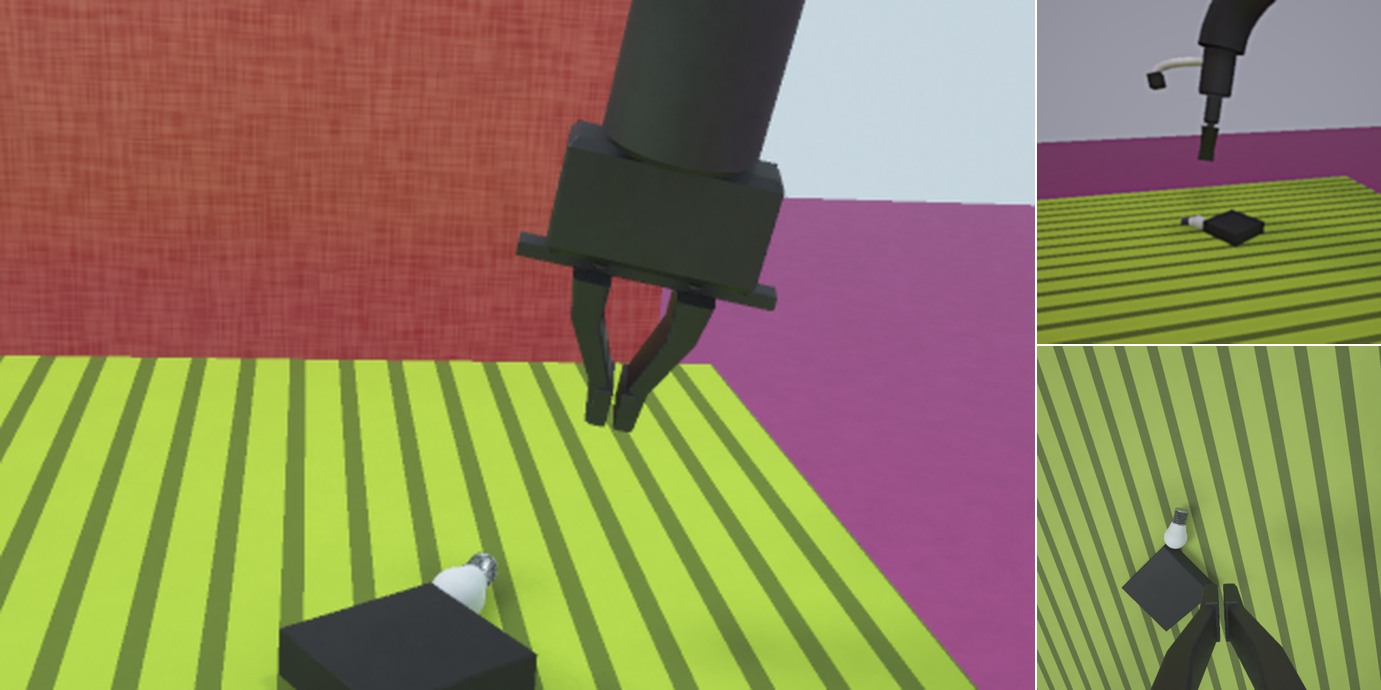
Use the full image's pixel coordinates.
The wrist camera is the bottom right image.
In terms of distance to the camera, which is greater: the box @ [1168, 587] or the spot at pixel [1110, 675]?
the spot at pixel [1110, 675]
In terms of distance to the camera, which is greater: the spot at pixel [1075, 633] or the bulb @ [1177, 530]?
the spot at pixel [1075, 633]
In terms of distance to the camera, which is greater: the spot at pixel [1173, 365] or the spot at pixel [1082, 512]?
the spot at pixel [1082, 512]
